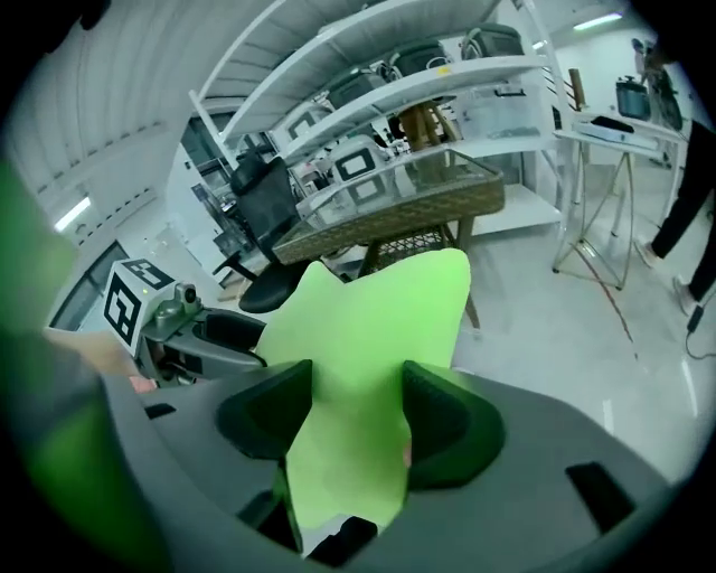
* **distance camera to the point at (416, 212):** 29.1 centimetres
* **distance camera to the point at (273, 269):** 103.1 centimetres
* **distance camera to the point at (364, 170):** 92.0 centimetres
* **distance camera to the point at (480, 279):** 87.3 centimetres
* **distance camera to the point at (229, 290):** 277.4 centimetres
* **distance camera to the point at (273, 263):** 112.9 centimetres
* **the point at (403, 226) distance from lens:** 31.8 centimetres
